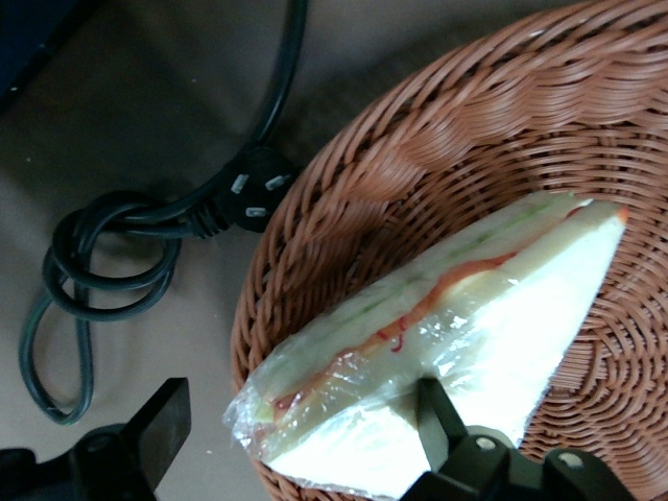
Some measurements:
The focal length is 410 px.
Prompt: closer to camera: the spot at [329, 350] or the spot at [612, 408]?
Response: the spot at [329, 350]

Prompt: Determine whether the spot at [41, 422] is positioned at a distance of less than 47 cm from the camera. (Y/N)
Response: Y

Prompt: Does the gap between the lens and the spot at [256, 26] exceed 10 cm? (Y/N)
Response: Y

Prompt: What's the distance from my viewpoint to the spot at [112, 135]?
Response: about 20 cm

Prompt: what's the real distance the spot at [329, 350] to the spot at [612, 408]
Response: about 16 cm

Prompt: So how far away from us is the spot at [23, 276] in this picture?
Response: about 23 cm

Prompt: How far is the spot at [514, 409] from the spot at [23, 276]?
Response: about 26 cm

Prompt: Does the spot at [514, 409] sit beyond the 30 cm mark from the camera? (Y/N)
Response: N

